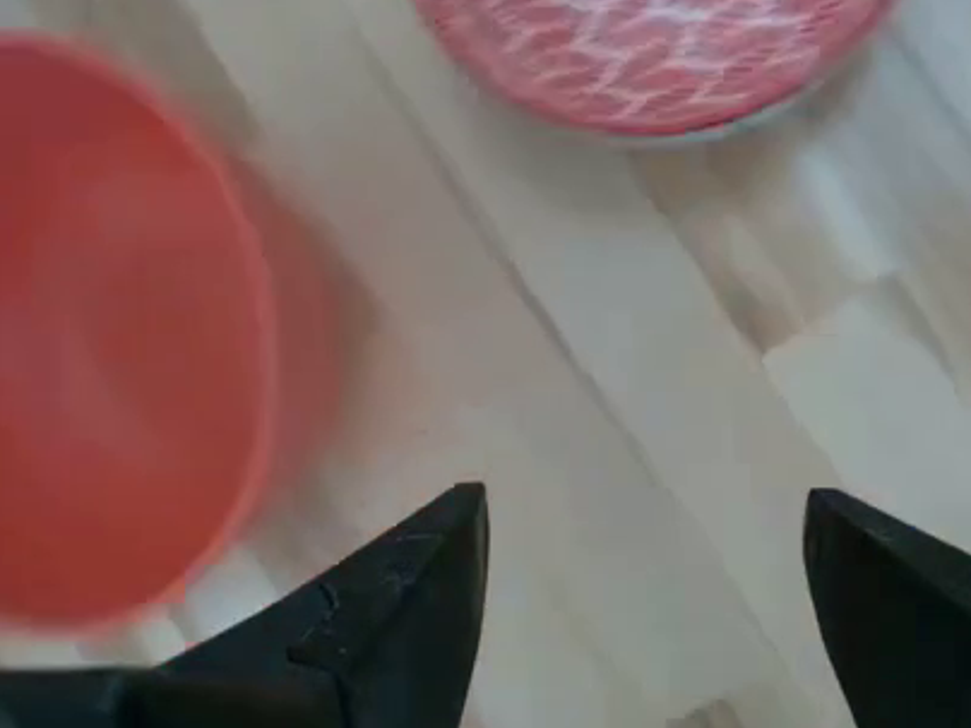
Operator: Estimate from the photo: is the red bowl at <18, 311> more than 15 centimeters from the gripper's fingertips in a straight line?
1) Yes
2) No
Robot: 1) Yes
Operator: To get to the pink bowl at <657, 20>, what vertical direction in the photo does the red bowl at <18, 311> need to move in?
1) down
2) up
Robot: 2) up
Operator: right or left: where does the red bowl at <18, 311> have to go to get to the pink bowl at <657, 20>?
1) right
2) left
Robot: 1) right
